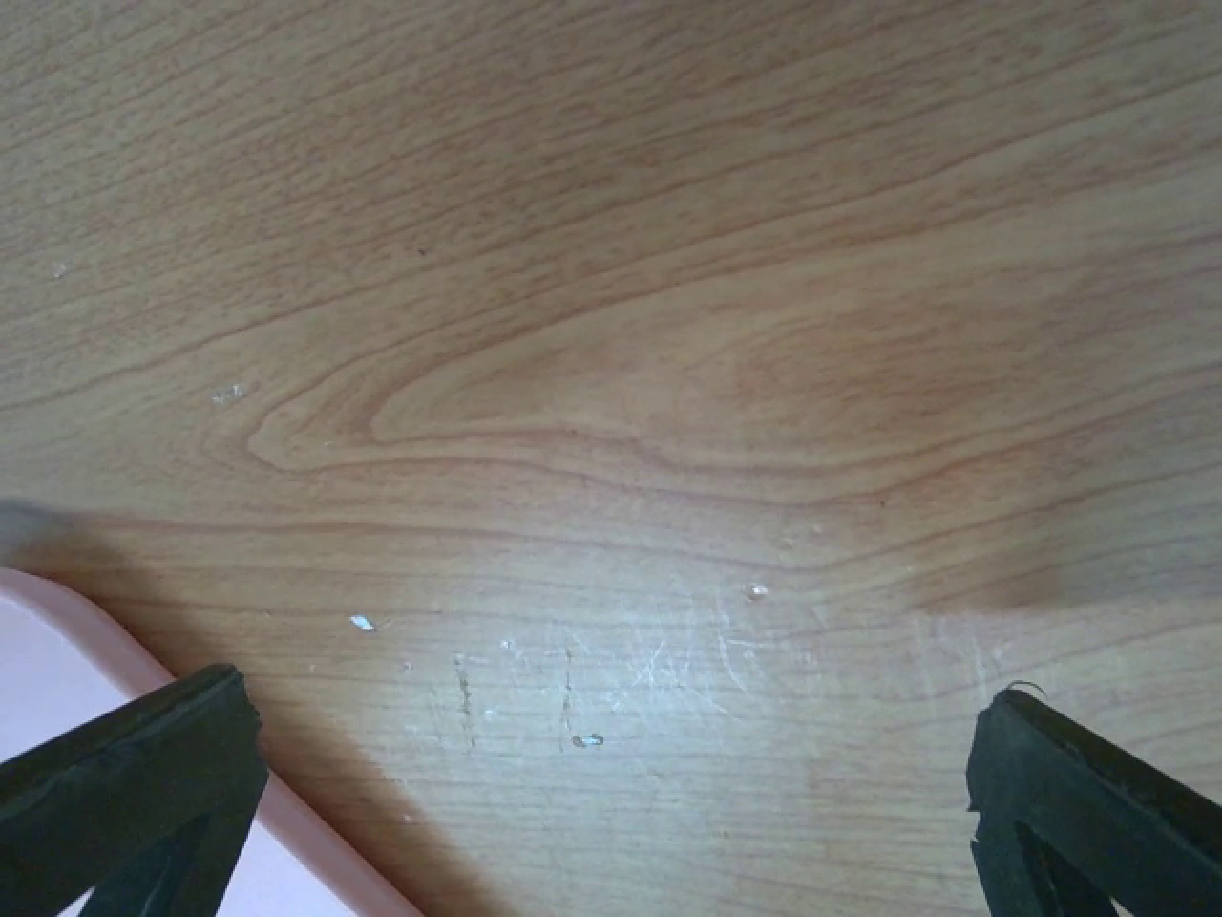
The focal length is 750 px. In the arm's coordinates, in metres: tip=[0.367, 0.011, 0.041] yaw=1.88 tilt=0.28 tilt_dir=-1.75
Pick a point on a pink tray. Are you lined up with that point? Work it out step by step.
Pink tray: at (69, 663)
Spot straight below the gripper: (666, 606)
Gap right in the picture ≈ -0.114 m
Gap up in the picture ≈ -0.020 m
Picture right, in the arm's axes = (cos(yaw), sin(yaw)) = (cos(1.88), sin(1.88)) = (-0.304, 0.953)
Picture up, in the arm's axes = (-sin(yaw), cos(yaw)) = (-0.953, -0.304)
Move = gap right · picture right + gap up · picture up = -0.114 · (-0.304, 0.953) + (-0.020) · (-0.953, -0.304) = (0.054, -0.103) m
Goal = tip + move = (0.367, 0.011) + (0.054, -0.103) = (0.421, -0.092) m
Distance to move = √(0.054² + (-0.103)²) = 0.116 m
Lined up (within 0.02 m)? 0.116 ≥ 0.02, so no
